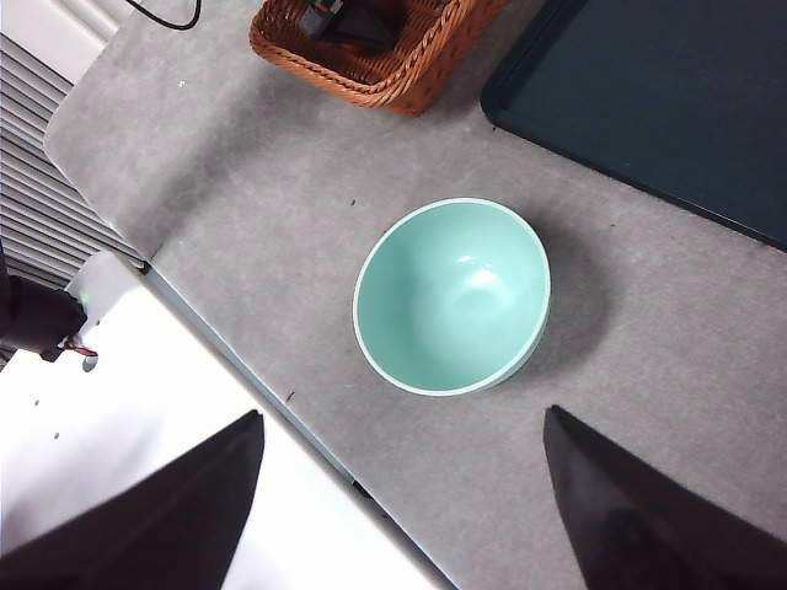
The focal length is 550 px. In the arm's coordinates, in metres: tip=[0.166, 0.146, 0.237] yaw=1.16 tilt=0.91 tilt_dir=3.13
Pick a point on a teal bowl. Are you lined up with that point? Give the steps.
Teal bowl: pixel (451, 298)
Going straight down, the gripper lands at: (584, 506)
Gap right in the image ≈ -0.067 m
Gap up in the image ≈ 0.130 m
Image right, in the arm's axes = (cos(yaw), sin(yaw)) = (cos(1.16), sin(1.16)) = (0.399, 0.917)
Image up, in the arm's axes = (-sin(yaw), cos(yaw)) = (-0.917, 0.399)
Move = gap right × image right + gap up × image up = -0.067 × (0.399, 0.917) + 0.130 × (-0.917, 0.399) = (-0.146, -0.010) m
Target = tip + move = (0.166, 0.146) + (-0.146, -0.010) = (0.020, 0.136) m
Length of the move = √((-0.146)² + (-0.010)²) = 0.146 m
Lined up (within 0.02 m)? 0.146 ≥ 0.02, so no
